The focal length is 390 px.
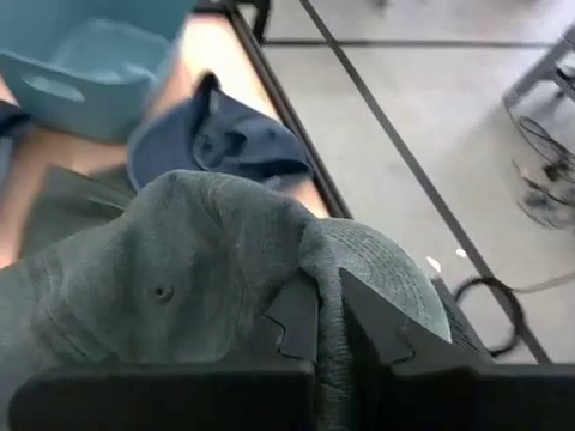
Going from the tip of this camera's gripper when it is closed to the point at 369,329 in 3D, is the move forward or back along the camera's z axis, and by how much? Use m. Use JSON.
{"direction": "back", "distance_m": 0.040}

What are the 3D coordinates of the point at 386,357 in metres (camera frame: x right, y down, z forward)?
(0.015, 0.022, 0.060)

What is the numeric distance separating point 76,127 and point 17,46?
0.396 feet

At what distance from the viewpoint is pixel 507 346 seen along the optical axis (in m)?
1.42

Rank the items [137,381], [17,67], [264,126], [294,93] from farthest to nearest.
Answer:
[294,93] > [264,126] > [17,67] > [137,381]

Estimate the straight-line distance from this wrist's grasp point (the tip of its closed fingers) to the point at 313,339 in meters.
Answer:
0.04

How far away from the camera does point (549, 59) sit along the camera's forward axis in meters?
2.34

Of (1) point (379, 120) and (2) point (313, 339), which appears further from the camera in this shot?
(1) point (379, 120)

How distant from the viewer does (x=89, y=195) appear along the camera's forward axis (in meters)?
0.42

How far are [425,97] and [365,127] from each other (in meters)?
0.57

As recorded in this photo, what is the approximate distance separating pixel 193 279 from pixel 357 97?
2.15 m

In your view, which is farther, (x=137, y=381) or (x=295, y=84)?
(x=295, y=84)

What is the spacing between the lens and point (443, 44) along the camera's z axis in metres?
2.78

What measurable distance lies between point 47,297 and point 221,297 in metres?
0.07

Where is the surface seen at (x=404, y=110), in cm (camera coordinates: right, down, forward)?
(65.1, -58.5, 217.1)

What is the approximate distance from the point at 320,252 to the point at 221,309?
0.05 metres

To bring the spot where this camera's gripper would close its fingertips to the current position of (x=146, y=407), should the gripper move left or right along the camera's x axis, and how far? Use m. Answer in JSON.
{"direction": "left", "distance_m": 0.022}

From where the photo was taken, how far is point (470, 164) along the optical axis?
2.06 m

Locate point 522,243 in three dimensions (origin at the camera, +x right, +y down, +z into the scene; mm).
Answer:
(1111, 133, 1831)

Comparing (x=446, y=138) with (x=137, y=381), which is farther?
(x=446, y=138)

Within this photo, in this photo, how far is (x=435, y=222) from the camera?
5.785 ft

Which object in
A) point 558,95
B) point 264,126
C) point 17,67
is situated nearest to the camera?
point 17,67

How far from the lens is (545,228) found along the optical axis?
6.353 feet

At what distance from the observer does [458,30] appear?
2980 mm

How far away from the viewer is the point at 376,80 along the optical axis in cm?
226.6

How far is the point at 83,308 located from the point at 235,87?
54.8 centimetres

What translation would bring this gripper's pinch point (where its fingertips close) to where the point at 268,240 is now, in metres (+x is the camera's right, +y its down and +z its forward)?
(-0.014, -0.012, 0.009)
